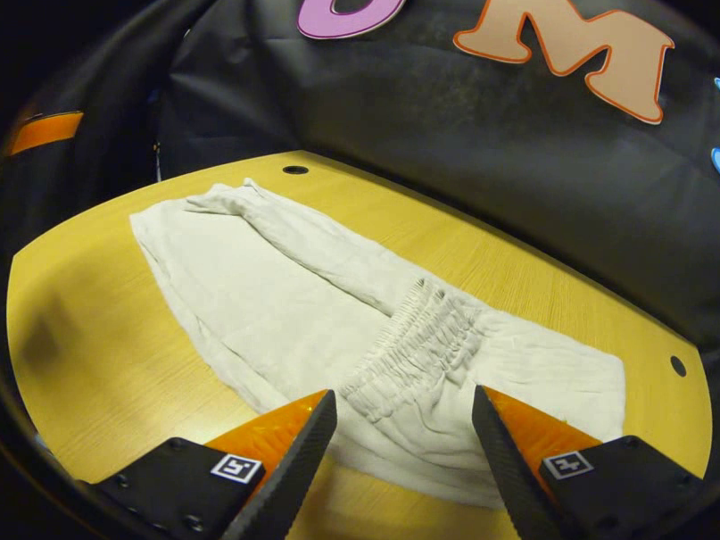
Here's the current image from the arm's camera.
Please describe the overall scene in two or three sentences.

A pale, off-white garment with an elasticated, gathered section lies on a light wooden table. Behind it hangs a dark backdrop with large colourful letters attached. Two gripper fingers with orange parts and square black-and-white markers are visible at the bottom of the picture.

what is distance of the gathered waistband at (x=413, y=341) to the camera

181 millimeters

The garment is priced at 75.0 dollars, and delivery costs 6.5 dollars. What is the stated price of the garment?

75.0 dollars

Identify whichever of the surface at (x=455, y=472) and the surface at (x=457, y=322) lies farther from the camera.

The surface at (x=457, y=322)

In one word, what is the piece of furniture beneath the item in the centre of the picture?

Table

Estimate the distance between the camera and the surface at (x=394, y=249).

387 millimeters

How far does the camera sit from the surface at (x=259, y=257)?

321 millimeters

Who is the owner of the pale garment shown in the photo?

The photo cannot tell.

